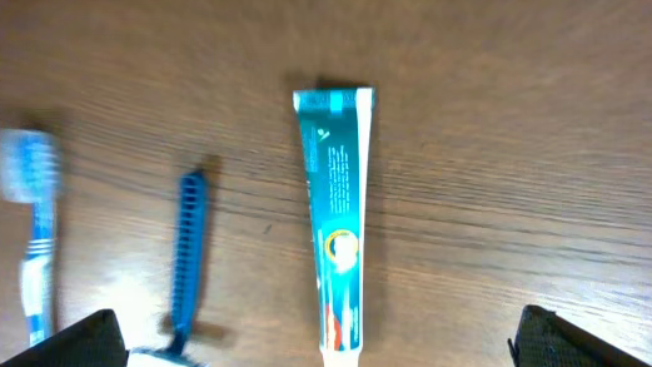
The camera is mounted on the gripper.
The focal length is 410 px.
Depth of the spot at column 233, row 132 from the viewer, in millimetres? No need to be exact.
Roughly 194 millimeters from the viewpoint.
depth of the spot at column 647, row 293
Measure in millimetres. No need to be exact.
I'd say 189 millimeters.
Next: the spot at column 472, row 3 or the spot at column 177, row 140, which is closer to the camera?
It's the spot at column 472, row 3.
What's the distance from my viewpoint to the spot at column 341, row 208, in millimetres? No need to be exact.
The spot at column 341, row 208 sits about 180 millimeters away.
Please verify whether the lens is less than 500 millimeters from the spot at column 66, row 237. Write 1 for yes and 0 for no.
1
